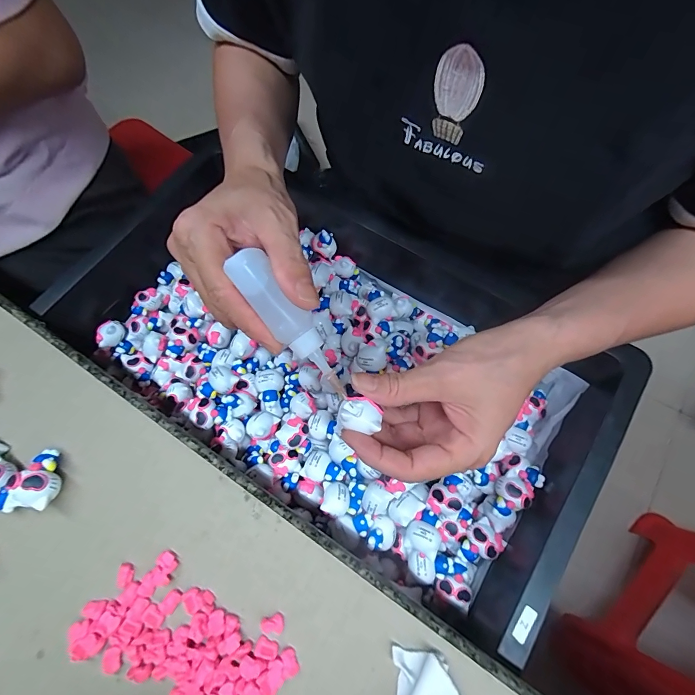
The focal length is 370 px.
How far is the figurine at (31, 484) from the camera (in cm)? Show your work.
Opposite edges: (42, 451), (42, 511)
Actual span ≈ 3.7 cm
Apparent span = 511 − 451 = 60 px
Distance = focal length × actual span ÷ apparent span = 370 × 3.7 ÷ 60 = 22.8 cm
